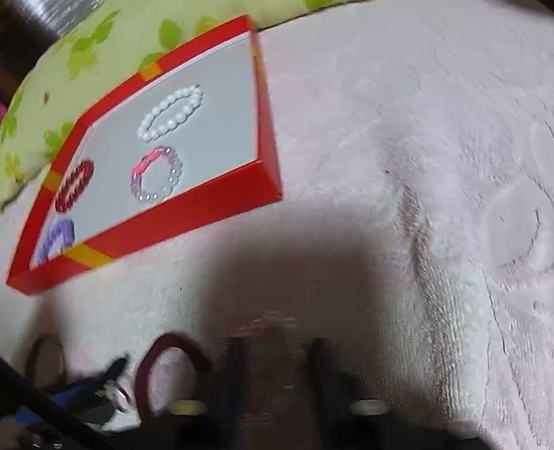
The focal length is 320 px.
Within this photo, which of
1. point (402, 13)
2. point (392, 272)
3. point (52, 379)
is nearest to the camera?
point (392, 272)

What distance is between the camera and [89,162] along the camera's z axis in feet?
0.997

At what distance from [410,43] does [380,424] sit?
27.3 cm

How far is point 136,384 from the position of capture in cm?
14.4

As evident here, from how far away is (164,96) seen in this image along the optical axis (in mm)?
316

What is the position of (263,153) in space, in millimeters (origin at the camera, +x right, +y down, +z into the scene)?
(-7, -36, 160)

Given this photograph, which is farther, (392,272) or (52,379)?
(52,379)

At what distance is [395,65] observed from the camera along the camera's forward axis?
0.696 feet

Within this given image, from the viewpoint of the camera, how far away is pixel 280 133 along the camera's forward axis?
0.210m

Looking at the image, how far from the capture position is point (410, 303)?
11.9cm

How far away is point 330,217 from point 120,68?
14.21 inches

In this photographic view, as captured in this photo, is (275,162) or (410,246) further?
(275,162)

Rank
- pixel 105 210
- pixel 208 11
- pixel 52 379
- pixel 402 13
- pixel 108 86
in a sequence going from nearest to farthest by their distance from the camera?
1. pixel 52 379
2. pixel 105 210
3. pixel 402 13
4. pixel 208 11
5. pixel 108 86

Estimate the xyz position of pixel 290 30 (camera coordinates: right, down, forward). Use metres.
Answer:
(0.015, -0.217, 0.310)

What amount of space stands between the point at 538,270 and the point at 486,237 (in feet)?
0.096

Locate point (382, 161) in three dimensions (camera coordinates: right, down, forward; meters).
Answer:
(0.057, -0.036, 0.167)

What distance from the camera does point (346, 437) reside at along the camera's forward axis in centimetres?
6.8

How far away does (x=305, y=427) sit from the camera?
106 millimetres

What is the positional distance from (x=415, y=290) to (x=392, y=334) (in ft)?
0.068

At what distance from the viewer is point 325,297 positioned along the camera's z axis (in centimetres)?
13.5

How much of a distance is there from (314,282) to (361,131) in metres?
0.100

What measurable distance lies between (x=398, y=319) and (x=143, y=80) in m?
0.391

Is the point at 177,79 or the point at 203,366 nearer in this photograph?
the point at 203,366
